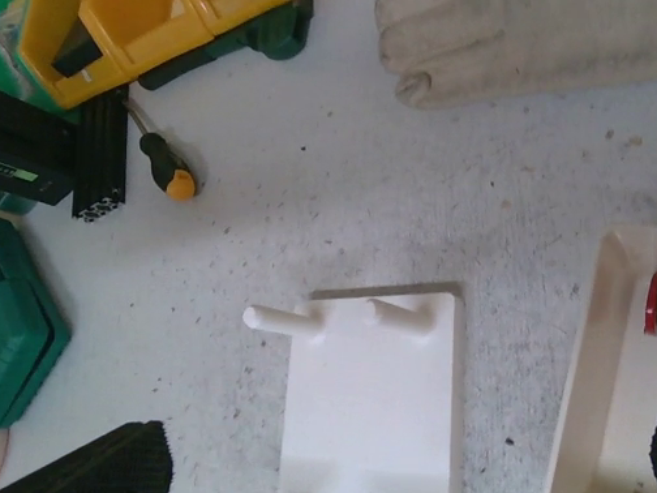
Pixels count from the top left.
Operator: The gripper must shift which way to line up with the white tray @ 596,412, left or right?
Robot: right
Operator: Align with the plate @ 376,427: left or right?
Robot: left
Operator: Quick one: depth of the white tray @ 596,412? [millimeters]
Robot: 233
Operator: What distance is the plate @ 376,427 from the camera at? [millimeters]
Robot: 300
